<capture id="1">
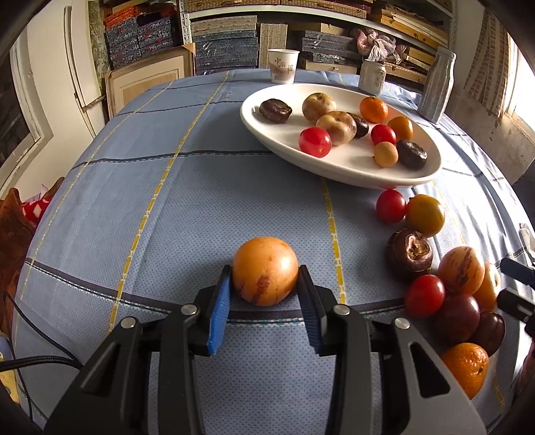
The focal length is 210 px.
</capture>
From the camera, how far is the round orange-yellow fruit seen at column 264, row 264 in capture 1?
10.4 cm

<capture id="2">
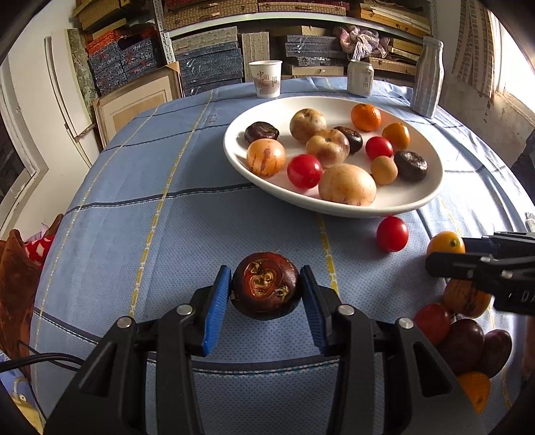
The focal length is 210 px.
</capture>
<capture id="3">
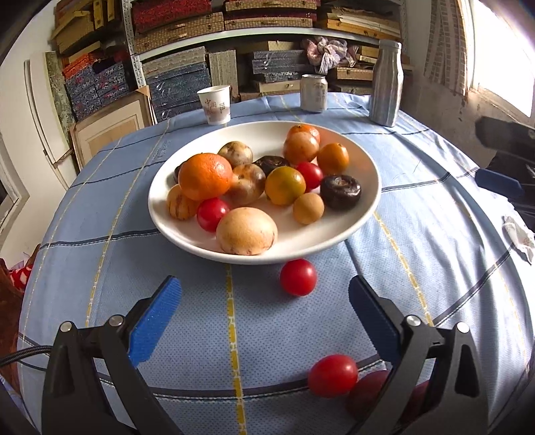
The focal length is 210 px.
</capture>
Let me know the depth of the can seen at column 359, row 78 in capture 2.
35.3 cm

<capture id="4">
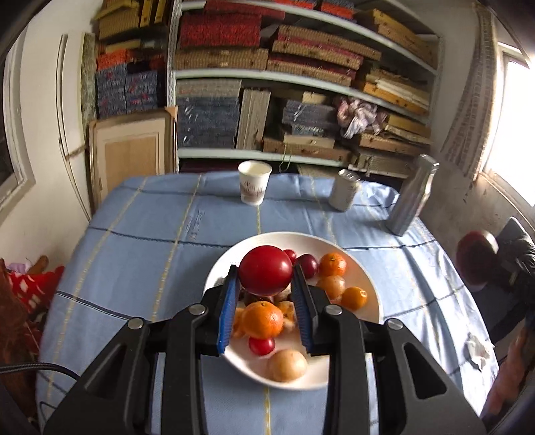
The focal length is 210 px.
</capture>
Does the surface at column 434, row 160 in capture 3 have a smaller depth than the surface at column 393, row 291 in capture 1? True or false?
false

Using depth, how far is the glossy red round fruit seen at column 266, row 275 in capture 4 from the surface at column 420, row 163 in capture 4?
46.0 cm

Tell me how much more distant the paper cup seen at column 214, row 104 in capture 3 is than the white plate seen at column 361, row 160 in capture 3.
15.8 cm

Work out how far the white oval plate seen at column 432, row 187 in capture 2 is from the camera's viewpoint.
14.2 cm

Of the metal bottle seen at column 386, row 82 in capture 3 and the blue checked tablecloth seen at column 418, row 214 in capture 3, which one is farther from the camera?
the metal bottle

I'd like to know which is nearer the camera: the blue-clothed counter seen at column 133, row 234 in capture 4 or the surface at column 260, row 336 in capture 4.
the surface at column 260, row 336 in capture 4

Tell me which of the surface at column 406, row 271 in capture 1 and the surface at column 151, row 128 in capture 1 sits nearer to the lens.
the surface at column 406, row 271 in capture 1

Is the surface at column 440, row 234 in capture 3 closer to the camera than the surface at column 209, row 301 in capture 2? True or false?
false

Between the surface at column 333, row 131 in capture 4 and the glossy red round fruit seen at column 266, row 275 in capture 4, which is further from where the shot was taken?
the surface at column 333, row 131 in capture 4

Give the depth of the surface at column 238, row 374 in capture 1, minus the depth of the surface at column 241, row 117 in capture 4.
-105.6 cm

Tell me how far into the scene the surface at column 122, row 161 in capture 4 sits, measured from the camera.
102.1 cm

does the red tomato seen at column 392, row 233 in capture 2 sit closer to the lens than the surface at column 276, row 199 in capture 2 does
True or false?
true

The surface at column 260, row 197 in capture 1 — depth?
17.3 cm

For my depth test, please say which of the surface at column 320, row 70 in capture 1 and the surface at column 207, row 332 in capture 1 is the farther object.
the surface at column 320, row 70 in capture 1

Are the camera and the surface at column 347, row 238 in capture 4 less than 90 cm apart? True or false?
true

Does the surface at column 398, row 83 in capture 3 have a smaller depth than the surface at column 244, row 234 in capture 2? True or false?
false

